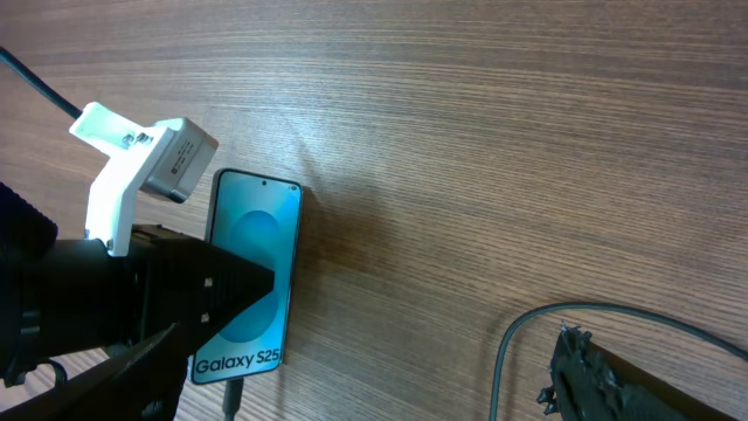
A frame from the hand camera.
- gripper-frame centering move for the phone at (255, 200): 81mm to the left, 32mm down.
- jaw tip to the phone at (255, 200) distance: 189mm.
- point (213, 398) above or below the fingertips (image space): Below.
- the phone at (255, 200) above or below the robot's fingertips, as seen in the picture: Above.
